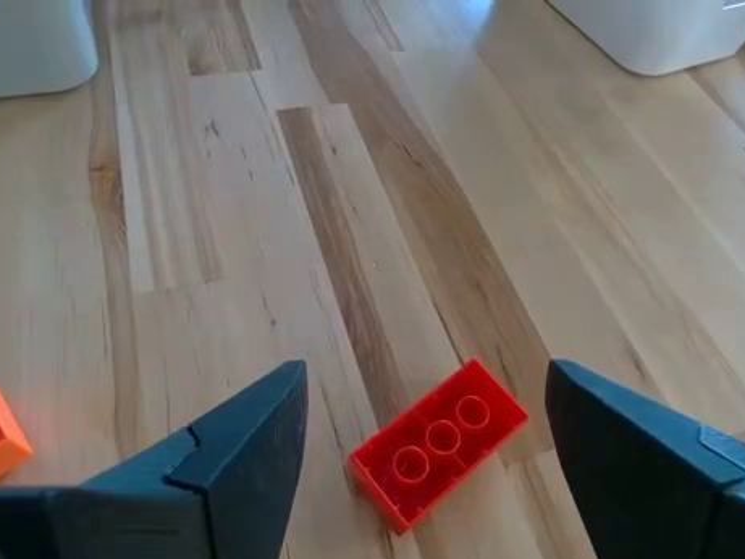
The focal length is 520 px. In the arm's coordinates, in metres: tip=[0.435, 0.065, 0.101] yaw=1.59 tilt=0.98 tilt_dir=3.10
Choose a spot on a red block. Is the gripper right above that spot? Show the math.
Red block: pixel (422, 454)
Where the gripper would land: (392, 491)
Error right in the picture ≈ 0.010 m
Error up in the picture ≈ 0.012 m
Picture right, in the arm's axes = (cos(yaw), sin(yaw)) = (cos(1.59), sin(1.59)) = (-0.019, 1.000)
Picture up, in the arm's axes = (-sin(yaw), cos(yaw)) = (-1.000, -0.019)
Move = error right × picture right + error up × picture up = 0.010 × (-0.019, 1.000) + 0.012 × (-1.000, -0.019) = (-0.012, 0.010) m
Goal = tip + move = (0.435, 0.065) + (-0.012, 0.010) = (0.423, 0.075) m
Length of the move = √((-0.012)² + 0.010²) = 0.016 m
Lined up (within 0.02 m)? 0.016 < 0.02, so yes
